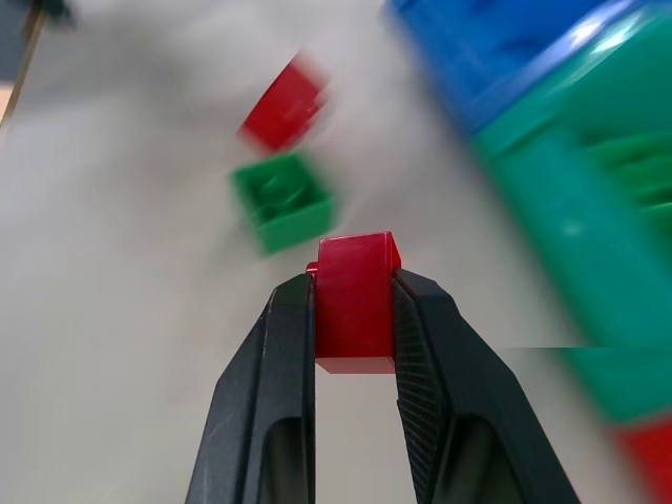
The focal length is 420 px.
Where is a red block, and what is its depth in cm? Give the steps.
Pixel: (356, 300)
Endpoints: (353, 236), (353, 373)
Apparent span = 373 - 236 = 137 px
Real span ≈ 3.2 cm
Depth = focal length · real span / apparent span = 420 · 3.2 / 137 = 9.8 cm
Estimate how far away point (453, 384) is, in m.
0.062
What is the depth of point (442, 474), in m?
0.065
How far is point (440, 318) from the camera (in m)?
0.074
